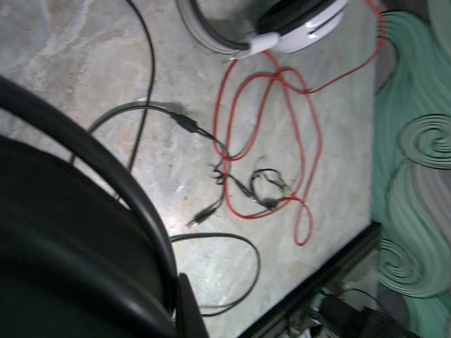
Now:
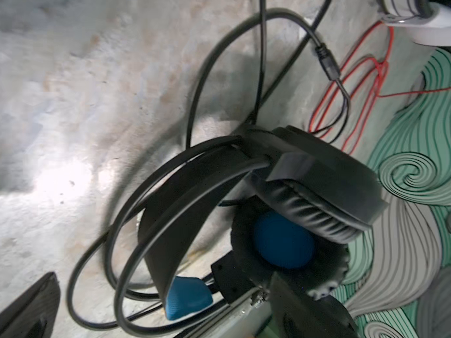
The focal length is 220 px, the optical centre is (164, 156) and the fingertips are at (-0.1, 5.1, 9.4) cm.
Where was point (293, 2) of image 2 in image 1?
[119, 98]
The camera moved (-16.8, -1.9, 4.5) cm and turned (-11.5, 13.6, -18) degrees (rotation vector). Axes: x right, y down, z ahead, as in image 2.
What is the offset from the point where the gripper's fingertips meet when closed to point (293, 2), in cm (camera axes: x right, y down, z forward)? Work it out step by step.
Same point in image 1: (119, 98)
Lens distortion: small
With the camera's turn undone = (119, 98) rotated by (11.5, -13.6, 18) degrees = (87, 19)
Shift in x = 87 - 293 = -206 px
Pixels from centre = 87 - 164 = -77 px
Depth = (focal length * move right - pixels from centre * move ahead) / shift = (220 * (-16.8) - (-77) * 4.5) / (-206) = (-3696 - (-346.5)) / (-206) = -3349.5 / (-206) = 16.3 cm
Right of the camera ~ 9.7 cm
Down from the camera ~ -10.7 cm
Offset = (right, down, depth) - fingertips = (9.7, -10.7, 16.3) - (-0.1, 5.1, 9.4) = (9.8, -15.8, 6.9) cm
Would the fingertips close on that exact spot? no
